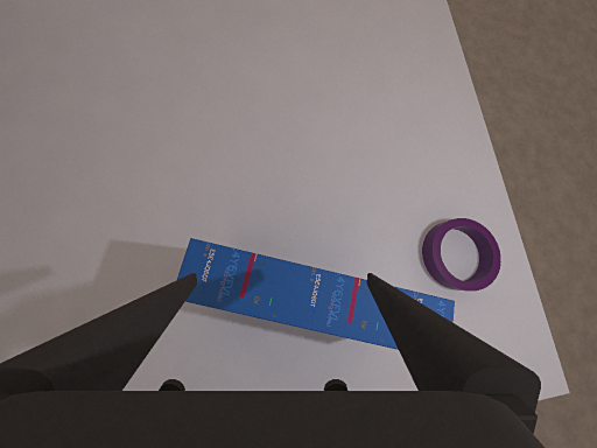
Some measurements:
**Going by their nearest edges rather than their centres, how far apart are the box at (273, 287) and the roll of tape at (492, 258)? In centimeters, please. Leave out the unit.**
6.9

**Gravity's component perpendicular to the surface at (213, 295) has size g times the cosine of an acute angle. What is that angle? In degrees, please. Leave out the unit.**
0

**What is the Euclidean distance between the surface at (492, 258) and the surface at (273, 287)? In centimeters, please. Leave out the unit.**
32.0

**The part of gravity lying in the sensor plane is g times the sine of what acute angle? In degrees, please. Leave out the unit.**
13

